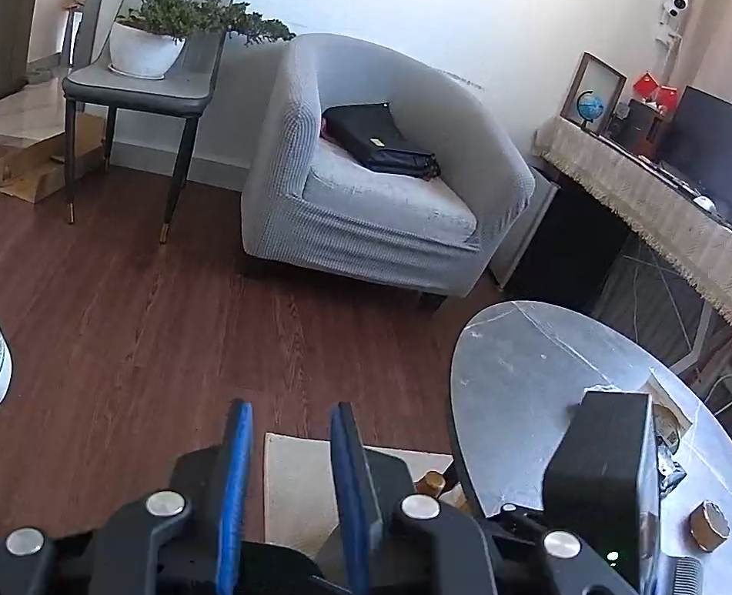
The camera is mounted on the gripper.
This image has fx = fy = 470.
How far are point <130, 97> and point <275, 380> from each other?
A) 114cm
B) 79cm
B
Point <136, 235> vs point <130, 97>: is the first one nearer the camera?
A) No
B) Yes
A
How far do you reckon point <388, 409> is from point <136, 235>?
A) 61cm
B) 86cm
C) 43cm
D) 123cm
B
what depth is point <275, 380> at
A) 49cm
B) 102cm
B
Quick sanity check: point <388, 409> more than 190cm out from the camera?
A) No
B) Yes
A
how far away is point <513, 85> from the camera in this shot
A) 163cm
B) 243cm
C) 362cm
A
